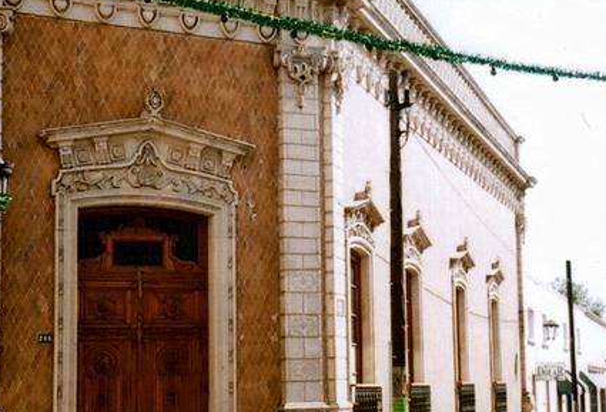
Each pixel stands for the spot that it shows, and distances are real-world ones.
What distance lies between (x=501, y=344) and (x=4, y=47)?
16554 millimetres

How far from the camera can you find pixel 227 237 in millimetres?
14073

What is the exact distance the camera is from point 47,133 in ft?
43.3

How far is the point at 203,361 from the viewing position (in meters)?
14.0

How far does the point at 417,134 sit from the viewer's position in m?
20.4

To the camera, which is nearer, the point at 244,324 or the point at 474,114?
the point at 244,324

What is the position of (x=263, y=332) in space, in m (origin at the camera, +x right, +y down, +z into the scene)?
(-0.51, 1.61, 14.09)

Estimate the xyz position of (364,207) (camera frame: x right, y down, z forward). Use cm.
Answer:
(89, 2, 1621)

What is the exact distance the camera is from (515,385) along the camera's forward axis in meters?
27.6

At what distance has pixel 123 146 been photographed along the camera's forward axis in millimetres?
13596

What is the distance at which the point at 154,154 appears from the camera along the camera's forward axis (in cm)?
1366

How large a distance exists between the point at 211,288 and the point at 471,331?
10.9 metres

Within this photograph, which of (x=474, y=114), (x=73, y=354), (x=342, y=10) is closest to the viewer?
(x=73, y=354)

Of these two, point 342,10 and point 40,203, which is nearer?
point 40,203

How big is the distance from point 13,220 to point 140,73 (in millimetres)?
2421

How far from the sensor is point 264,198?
14406 millimetres

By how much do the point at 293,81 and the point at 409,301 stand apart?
6021mm

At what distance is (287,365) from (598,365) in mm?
41685

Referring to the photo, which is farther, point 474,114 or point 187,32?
point 474,114

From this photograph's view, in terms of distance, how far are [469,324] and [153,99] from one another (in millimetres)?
11840

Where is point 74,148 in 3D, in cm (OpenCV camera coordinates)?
(-274, -68, 1337)

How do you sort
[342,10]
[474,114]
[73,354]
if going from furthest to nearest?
[474,114]
[342,10]
[73,354]

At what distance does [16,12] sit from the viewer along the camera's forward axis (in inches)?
521
